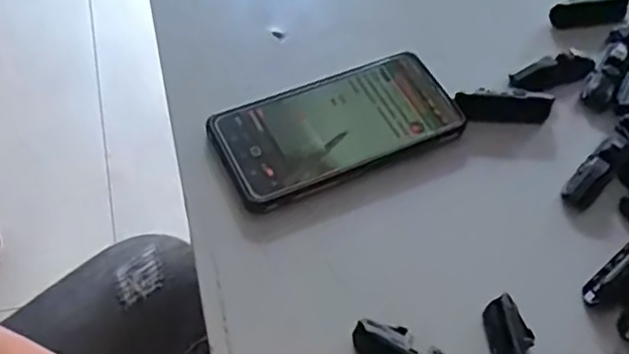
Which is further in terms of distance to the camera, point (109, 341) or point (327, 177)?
point (109, 341)

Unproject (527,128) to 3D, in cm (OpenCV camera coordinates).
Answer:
(15.6, -3.5, 47.7)

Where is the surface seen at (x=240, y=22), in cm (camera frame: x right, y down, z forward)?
(-5.7, -11.8, 50.0)

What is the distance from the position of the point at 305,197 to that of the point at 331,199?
18mm

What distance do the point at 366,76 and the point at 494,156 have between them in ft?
0.349

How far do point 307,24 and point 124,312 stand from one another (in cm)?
27.2

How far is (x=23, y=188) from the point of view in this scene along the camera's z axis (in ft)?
4.900

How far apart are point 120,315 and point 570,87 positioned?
396 millimetres

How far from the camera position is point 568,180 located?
45.1 centimetres

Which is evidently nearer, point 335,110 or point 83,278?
point 335,110

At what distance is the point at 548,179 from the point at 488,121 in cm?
5.9

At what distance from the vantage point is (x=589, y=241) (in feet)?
1.409

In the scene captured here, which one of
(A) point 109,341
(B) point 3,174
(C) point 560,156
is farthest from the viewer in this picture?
(B) point 3,174

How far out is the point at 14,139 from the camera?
4.693 feet

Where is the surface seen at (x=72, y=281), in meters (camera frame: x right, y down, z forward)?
(-0.200, 0.086, 0.540)

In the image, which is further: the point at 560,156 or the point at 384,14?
the point at 384,14

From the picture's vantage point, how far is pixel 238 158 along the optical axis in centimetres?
42.6

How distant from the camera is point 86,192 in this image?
155.4 cm

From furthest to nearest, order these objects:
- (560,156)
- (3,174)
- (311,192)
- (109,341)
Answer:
(3,174) > (109,341) > (560,156) > (311,192)

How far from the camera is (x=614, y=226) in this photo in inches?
17.14

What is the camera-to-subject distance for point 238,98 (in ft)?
1.462

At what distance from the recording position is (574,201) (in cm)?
44.4

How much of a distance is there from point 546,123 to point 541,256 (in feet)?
0.371
